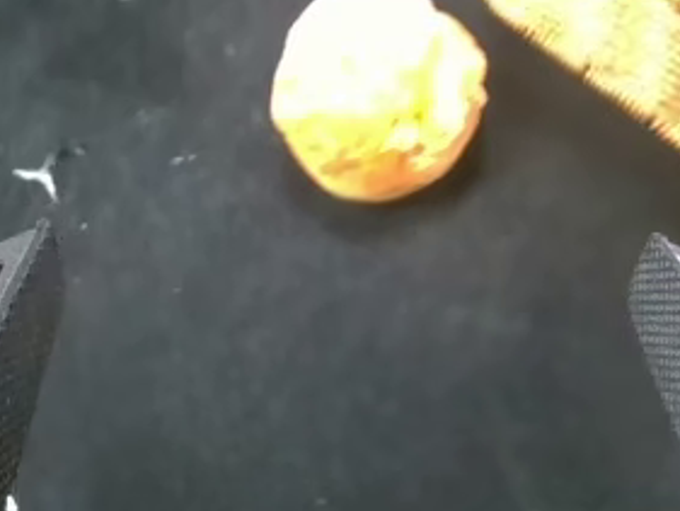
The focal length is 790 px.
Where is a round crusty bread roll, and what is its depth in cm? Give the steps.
Pixel: (381, 71)
Edges: (301, 15), (451, 166)
Size in pixels = sqrt((451 - 301)^2 + (166 - 15)^2) = 213 px
Actual size: about 7.7 cm
Depth = focal length * actual size / size in pixels = 790 * 7.7 / 213 = 28.6 cm
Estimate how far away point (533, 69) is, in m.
0.313
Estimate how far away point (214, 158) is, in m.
0.325
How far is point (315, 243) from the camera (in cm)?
30.1
